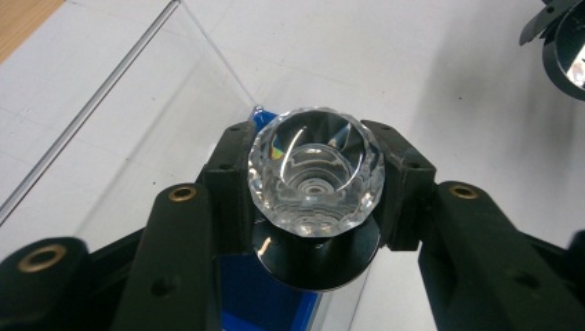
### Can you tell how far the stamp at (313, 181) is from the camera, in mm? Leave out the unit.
95

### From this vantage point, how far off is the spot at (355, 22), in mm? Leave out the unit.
265

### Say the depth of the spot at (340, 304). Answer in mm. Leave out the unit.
175

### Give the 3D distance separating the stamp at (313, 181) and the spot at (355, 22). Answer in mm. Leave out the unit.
221

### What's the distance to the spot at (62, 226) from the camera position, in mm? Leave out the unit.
198

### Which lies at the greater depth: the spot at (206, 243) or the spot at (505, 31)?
spot at (505, 31)

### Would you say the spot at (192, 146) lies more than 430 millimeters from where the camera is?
No

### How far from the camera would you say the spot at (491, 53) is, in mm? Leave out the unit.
246

